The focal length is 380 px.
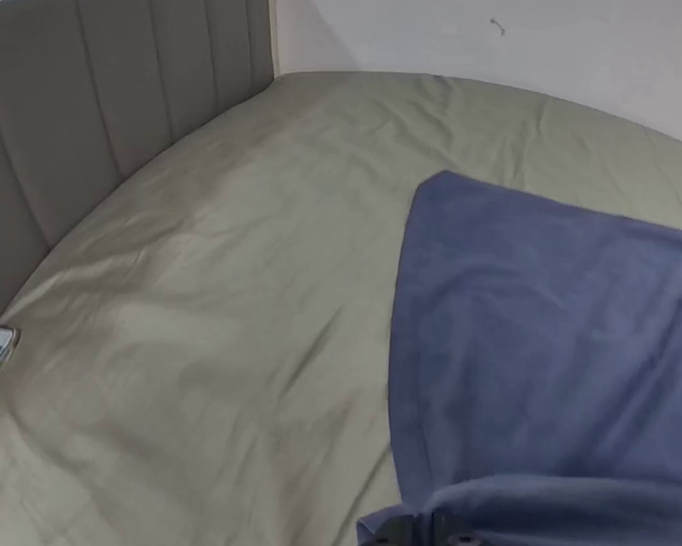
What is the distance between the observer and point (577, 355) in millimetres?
233

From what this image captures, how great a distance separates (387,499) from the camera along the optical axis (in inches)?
6.68

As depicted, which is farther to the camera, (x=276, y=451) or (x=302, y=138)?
(x=302, y=138)

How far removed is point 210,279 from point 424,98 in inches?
23.53

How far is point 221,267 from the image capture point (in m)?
0.337

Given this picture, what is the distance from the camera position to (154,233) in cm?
40.0

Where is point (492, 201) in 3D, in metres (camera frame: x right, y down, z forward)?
(0.164, -0.085, 0.395)

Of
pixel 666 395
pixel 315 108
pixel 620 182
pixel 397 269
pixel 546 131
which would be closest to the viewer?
pixel 666 395

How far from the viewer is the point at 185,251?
363 mm

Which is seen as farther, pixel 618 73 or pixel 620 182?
pixel 618 73

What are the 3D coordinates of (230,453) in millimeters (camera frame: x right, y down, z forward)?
(-69, 101, 199)

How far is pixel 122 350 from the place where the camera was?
0.893 ft

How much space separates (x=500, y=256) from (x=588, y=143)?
1.511ft

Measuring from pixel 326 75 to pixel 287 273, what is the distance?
825mm

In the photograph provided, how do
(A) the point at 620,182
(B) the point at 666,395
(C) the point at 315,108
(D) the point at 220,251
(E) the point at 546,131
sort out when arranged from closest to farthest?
(B) the point at 666,395 < (D) the point at 220,251 < (A) the point at 620,182 < (E) the point at 546,131 < (C) the point at 315,108

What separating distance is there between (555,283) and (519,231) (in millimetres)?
78

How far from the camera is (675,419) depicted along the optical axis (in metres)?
0.179

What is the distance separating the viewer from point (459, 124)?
59.7 cm

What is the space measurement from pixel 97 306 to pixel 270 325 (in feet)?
0.609

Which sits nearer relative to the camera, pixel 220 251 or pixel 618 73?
pixel 220 251

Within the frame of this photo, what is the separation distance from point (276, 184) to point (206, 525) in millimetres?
371

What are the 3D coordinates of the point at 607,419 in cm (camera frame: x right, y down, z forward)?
(17.3, 9.0, 18.9)

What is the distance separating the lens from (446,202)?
1.290 feet
